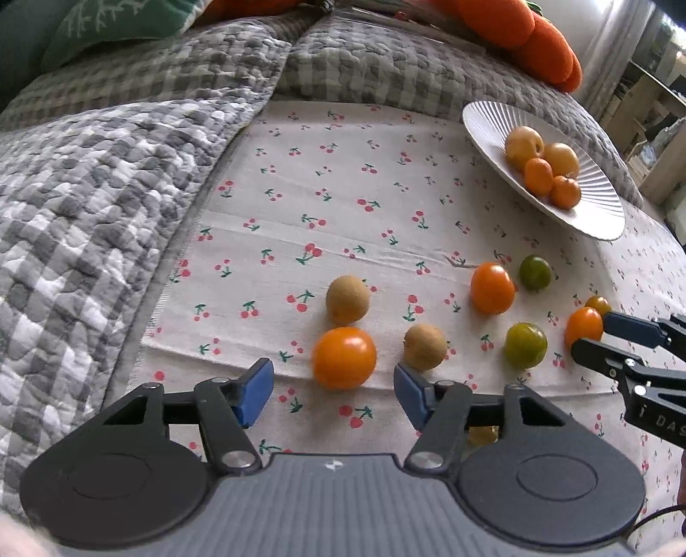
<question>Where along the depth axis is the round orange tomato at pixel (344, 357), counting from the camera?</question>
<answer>Around 15cm</answer>
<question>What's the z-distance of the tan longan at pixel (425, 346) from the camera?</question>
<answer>Around 17cm</answer>
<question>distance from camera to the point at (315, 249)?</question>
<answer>Around 21cm</answer>
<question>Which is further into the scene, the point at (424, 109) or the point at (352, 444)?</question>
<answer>The point at (424, 109)</answer>
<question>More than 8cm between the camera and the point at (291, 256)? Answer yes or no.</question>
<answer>Yes</answer>
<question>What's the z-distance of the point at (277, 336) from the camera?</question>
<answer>Around 18cm</answer>
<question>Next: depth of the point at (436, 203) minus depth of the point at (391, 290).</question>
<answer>Around 5cm</answer>
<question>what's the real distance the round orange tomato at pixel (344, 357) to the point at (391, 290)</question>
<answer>Around 7cm</answer>
